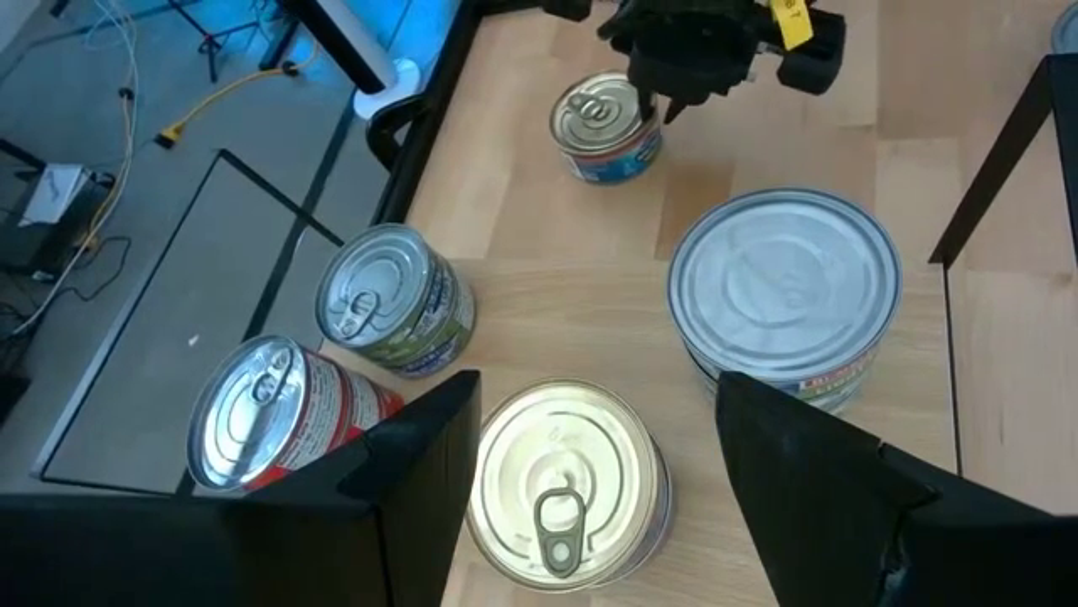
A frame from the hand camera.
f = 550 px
1. What's the grasp width for the silver lid at <784, 285>? Report lengths in inches. No need to be exact. Spell it out.
three inches
2. How much distance separates the camera from the silver lid at <784, 285>? Report lengths in inches. No need to be exact. Spell it out.
nine inches
3. Tell me how far into the scene the blue-and-red-labelled tin at <608, 140> sits, measured from the camera. Report lengths in inches. No need to be exact. Spell it out.
sixteen inches
4. 3 inches: is the blue-and-red-labelled tin at <608, 140> wider than that? Write 1 for yes and 0 for no.
0
